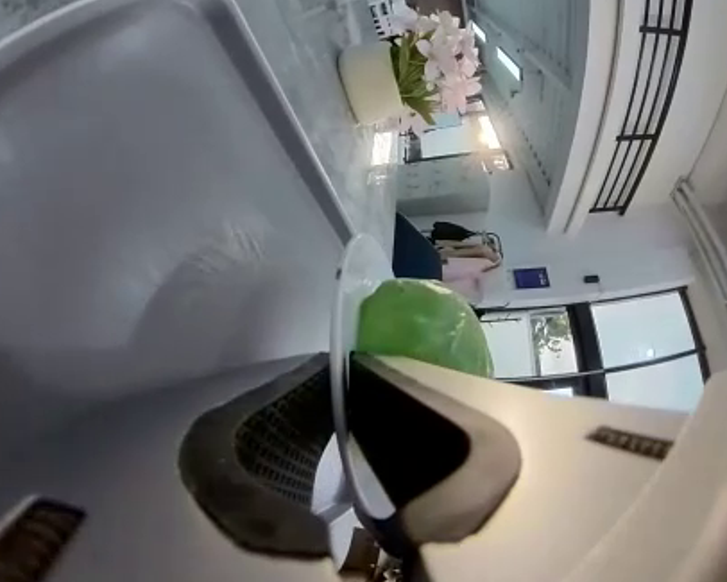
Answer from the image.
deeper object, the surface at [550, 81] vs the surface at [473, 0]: The surface at [473, 0].
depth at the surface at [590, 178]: 2.50 m.
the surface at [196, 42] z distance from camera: 0.08 m.
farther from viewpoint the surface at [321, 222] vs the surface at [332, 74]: The surface at [332, 74].
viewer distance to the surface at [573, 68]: 1.71 m.
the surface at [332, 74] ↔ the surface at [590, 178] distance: 3.62 m.
